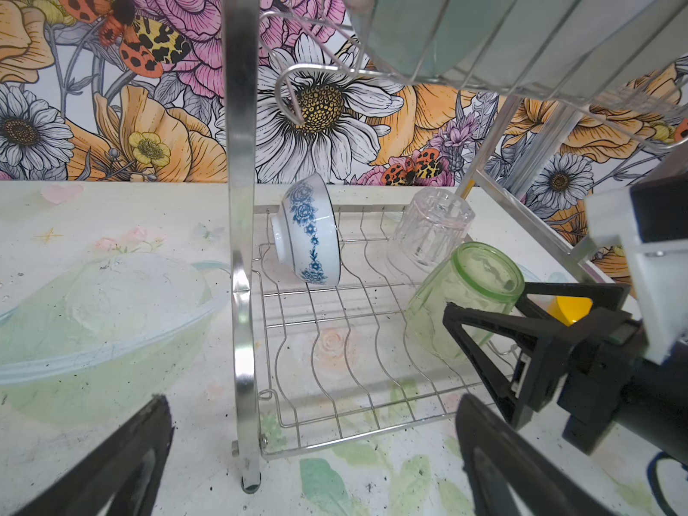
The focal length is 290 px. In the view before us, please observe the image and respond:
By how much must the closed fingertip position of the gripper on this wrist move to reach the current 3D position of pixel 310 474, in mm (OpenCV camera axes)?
(-20, 127, 159)

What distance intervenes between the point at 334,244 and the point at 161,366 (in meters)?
0.206

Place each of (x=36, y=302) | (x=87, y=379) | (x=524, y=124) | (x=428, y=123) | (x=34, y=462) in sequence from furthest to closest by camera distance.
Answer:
(x=524, y=124) > (x=428, y=123) > (x=36, y=302) > (x=87, y=379) > (x=34, y=462)

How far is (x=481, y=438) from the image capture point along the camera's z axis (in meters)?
0.090

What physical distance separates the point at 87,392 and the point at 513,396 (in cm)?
34.2

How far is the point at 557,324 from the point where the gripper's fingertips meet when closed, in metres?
0.159

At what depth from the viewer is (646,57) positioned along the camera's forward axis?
0.134m

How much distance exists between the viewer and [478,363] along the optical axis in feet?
0.717

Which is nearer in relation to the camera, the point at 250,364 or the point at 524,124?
the point at 250,364

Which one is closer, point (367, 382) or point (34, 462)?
point (34, 462)

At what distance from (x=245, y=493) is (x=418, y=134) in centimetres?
61.0

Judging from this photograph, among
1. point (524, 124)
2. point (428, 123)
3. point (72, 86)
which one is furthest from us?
point (524, 124)

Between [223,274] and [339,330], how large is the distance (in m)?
0.165

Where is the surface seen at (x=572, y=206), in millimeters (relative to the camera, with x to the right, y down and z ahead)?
(510, -111, 709)

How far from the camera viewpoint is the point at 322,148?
1.837ft

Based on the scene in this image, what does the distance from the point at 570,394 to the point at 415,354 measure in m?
0.191

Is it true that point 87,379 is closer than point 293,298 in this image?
Yes

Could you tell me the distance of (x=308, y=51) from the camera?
0.442 m

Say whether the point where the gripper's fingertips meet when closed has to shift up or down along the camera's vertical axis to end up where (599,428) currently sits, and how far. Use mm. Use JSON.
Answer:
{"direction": "down", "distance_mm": 38}

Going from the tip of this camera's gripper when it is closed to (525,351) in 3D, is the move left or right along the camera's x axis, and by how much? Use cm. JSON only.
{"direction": "right", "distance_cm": 11.5}

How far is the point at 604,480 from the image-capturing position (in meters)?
0.326

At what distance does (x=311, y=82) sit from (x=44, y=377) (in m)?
0.493

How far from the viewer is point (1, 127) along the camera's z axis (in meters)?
0.364

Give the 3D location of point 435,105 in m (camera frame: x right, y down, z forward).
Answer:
(0.177, -0.281, 0.583)

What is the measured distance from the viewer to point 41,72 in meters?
0.342

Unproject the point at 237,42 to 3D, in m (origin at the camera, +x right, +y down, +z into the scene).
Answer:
(-0.037, -0.070, 0.096)

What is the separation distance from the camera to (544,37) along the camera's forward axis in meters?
0.114
